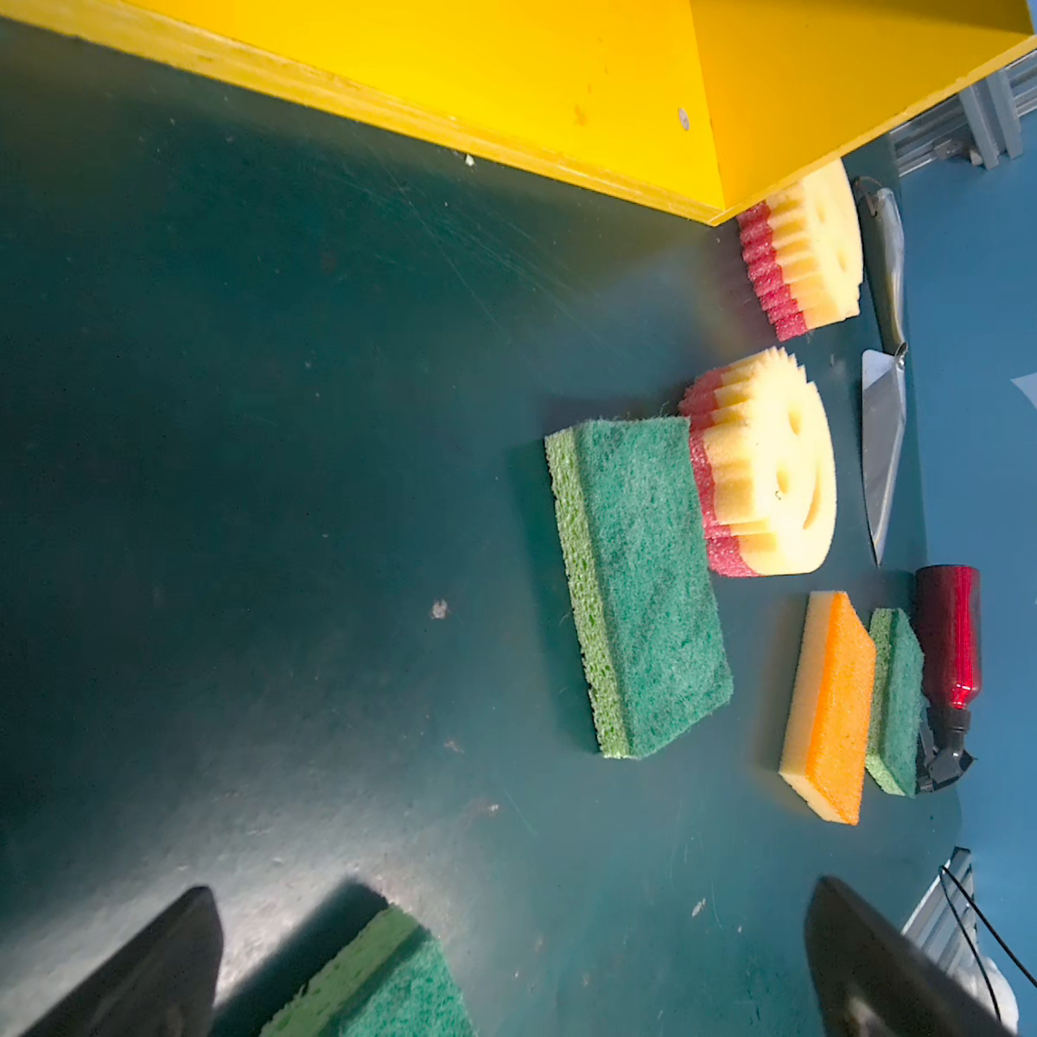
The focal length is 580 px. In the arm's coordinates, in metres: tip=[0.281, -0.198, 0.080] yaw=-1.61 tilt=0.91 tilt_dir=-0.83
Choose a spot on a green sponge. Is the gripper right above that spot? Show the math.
Green sponge: at (379, 988)
Spot straight below the gripper: (310, 824)
Offset right in the picture ≈ 0.009 m
Offset up in the picture ≈ -0.033 m
Picture right, in the arm's axes = (cos(yaw), sin(yaw)) = (cos(-1.61), sin(-1.61)) = (-0.039, -0.999)
Picture up, in the arm's axes = (-sin(yaw), cos(yaw)) = (0.999, -0.039)
Move = offset right × picture right + offset up × picture up = 0.009 × (-0.039, -0.999) + (-0.033) × (0.999, -0.039) = (-0.033, -0.008) m
Goal = tip + move = (0.281, -0.198) + (-0.033, -0.008) = (0.248, -0.206) m
Distance to move = √((-0.033)² + (-0.008)²) = 0.034 m
Lined up (within 0.02 m)? 0.034 ≥ 0.02, so no
